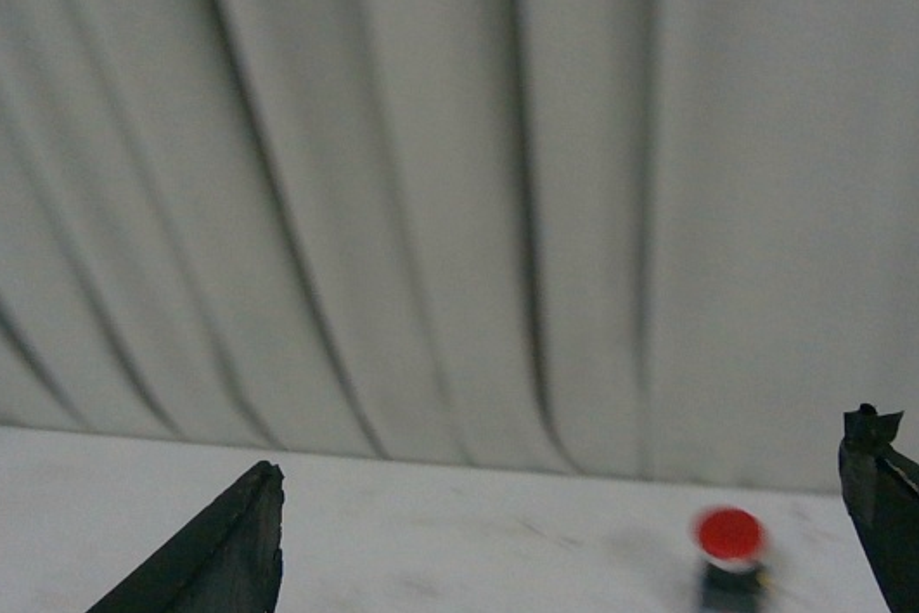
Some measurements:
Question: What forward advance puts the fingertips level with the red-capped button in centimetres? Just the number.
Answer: 18.6

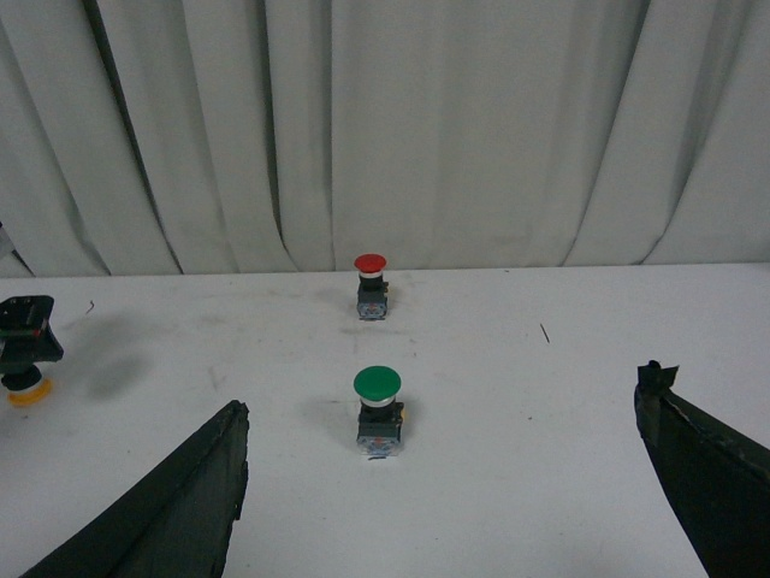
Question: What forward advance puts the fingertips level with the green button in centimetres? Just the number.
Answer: 22.5

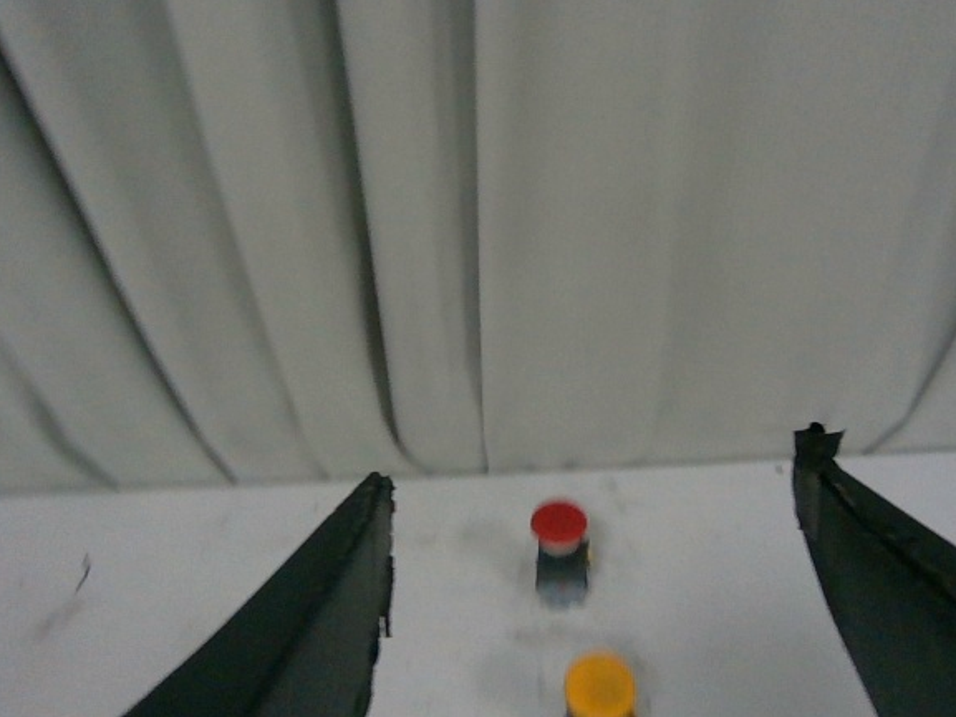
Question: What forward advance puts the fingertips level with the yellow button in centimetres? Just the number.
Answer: 13.6

